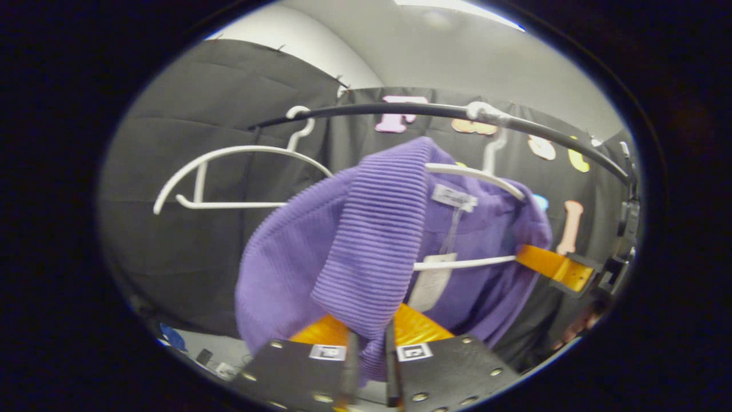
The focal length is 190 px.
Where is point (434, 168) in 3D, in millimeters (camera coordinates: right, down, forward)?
(49, -33, 123)

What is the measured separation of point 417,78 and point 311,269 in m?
2.898

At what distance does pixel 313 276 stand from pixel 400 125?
97.9 centimetres

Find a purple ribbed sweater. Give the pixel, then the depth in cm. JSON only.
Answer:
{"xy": [372, 246], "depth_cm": 9.0}

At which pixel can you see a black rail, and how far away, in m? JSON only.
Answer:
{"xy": [401, 110], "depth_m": 0.184}

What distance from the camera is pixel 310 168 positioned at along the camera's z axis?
3.224ft

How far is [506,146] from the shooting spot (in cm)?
64.2

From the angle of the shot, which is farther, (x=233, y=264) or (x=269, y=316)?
(x=233, y=264)

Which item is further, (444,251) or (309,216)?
(444,251)

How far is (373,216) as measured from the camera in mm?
96

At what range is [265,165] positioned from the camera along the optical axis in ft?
2.555

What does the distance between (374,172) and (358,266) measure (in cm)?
5.9

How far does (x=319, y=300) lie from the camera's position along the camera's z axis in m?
0.089

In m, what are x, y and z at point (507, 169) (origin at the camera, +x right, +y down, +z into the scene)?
(0.641, -0.205, 0.630)

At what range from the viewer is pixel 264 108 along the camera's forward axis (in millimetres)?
688

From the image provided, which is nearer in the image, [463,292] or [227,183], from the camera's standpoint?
[463,292]

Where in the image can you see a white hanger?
(489, 176)

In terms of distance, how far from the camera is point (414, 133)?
0.856 m

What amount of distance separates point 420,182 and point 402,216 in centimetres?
2.4

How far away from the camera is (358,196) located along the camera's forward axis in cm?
10.0
